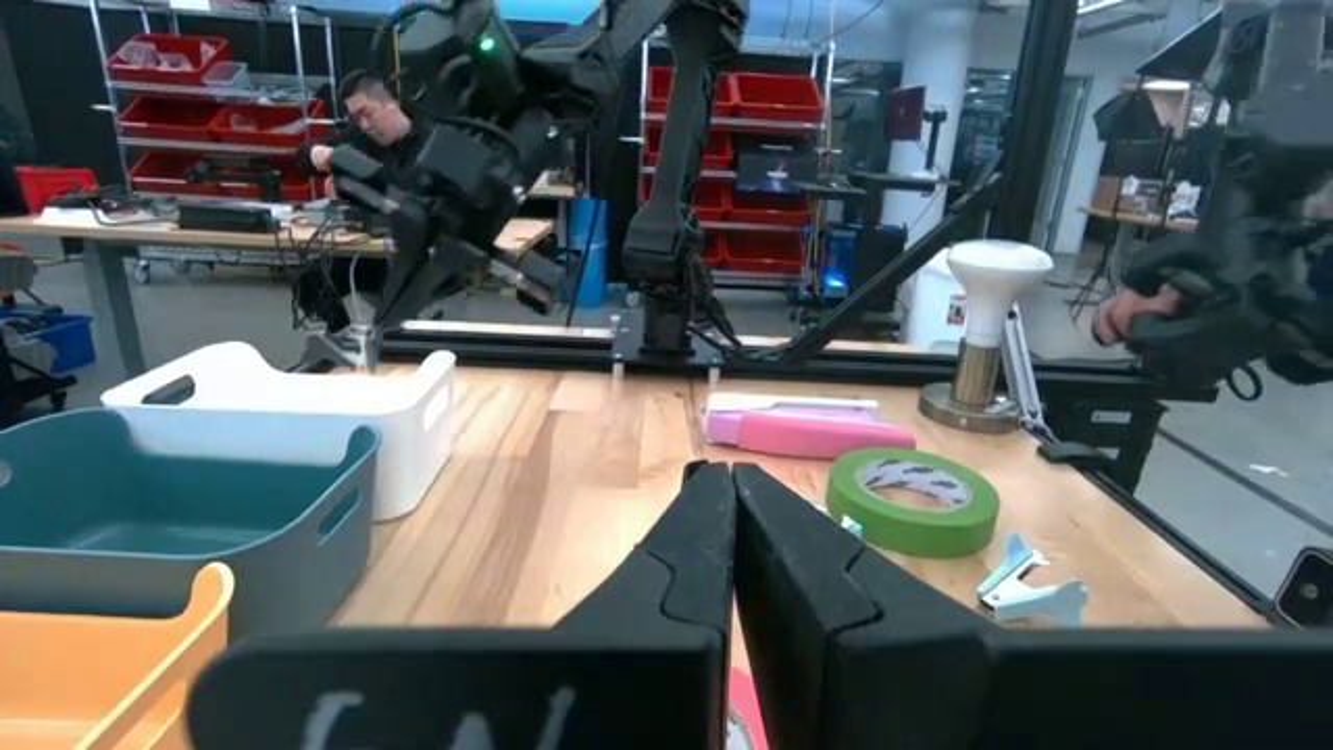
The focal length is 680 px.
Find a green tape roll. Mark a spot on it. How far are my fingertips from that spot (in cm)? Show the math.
Where the fingertips would meet: at (734, 499), depth ≈ 11.0 cm
Green tape roll: at (946, 532), depth ≈ 44.2 cm
Ahead = object depth - fingertip depth = 44.2 - 11.0 = 33.2 cm
Right of the fingertips ≈ 17.1 cm
Down from the fingertips ≈ 8.0 cm
Total distance = √(ahead² + right² + down²) = √(33.2² + 17.1² + 8.0²) = 38.2 cm
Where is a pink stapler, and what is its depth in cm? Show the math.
Pixel: (784, 426)
Edges: (704, 421), (908, 432)
Span in pixels = √((908 - 704)² + (432 - 421)²) = 204 px
True span ≈ 17.4 cm
Distance = focal length × true span / span in pixels = 680 × 17.4 / 204 = 58.0 cm
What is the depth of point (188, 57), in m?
3.73
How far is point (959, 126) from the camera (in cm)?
366.7
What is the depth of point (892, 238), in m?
3.67
